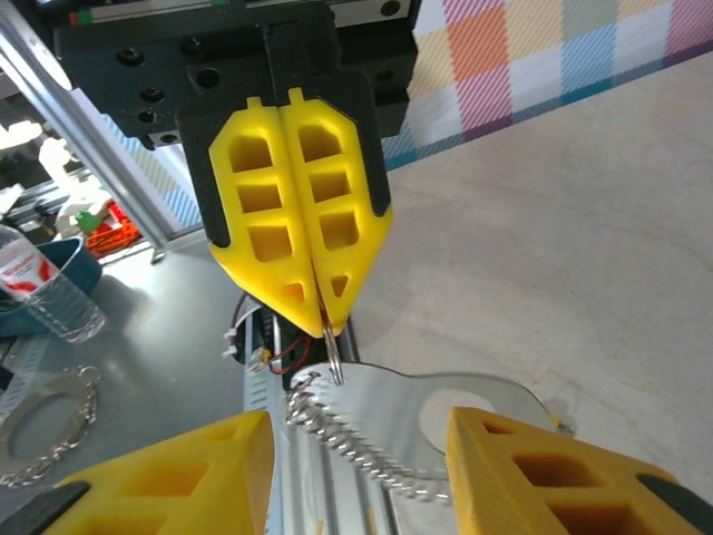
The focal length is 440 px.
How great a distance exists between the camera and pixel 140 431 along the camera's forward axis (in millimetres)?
491

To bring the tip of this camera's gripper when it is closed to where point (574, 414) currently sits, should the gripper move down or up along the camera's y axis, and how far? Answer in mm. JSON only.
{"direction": "down", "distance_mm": 86}

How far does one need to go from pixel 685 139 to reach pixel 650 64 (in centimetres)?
27.0

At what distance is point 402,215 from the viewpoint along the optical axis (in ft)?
2.03

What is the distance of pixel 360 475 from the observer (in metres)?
0.38

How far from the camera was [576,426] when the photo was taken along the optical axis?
1.165ft

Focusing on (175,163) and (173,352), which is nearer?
(173,352)

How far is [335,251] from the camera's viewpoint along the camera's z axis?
0.388ft

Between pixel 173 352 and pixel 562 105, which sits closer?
pixel 173 352

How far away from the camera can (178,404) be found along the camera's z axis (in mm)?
502

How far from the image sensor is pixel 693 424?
12.99 inches

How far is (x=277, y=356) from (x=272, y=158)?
15.84 inches

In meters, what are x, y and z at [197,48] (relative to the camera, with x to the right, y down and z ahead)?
(-0.041, -0.059, 0.116)

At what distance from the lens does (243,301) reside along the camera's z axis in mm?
580

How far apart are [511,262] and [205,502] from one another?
48.5cm

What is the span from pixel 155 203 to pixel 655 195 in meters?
0.73

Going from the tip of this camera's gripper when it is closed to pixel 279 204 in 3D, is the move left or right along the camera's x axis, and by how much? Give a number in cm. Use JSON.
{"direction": "left", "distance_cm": 2.1}

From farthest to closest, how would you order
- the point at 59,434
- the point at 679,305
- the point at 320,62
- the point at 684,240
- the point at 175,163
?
1. the point at 175,163
2. the point at 59,434
3. the point at 684,240
4. the point at 679,305
5. the point at 320,62

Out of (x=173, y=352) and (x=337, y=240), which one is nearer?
(x=337, y=240)

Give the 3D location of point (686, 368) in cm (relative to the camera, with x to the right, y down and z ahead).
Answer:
(27.8, 8.2, 36.0)

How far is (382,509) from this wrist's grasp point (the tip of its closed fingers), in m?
0.31

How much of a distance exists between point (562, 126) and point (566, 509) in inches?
27.76

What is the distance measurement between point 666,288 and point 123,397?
2.011 feet

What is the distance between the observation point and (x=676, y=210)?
47.6cm

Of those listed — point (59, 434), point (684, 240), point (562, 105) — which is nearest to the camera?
point (684, 240)

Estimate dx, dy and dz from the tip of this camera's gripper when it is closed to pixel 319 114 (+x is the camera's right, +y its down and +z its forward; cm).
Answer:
(-1.0, -7.5, 2.1)

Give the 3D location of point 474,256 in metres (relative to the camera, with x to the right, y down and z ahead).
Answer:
(0.146, -0.015, 0.522)
